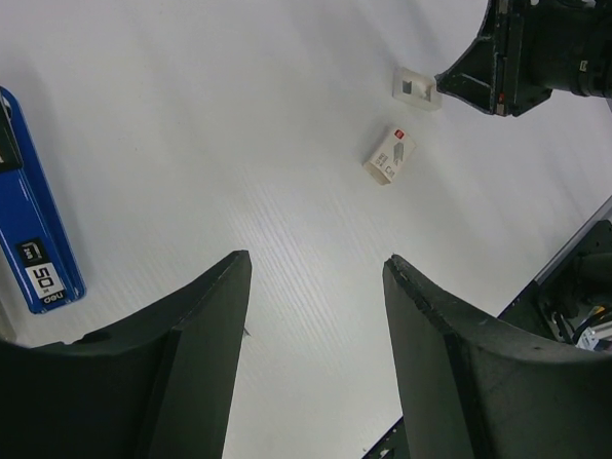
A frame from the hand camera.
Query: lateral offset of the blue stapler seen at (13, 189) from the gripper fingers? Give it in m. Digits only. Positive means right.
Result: -0.167
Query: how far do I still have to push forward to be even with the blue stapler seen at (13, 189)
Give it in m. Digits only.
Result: 0.069
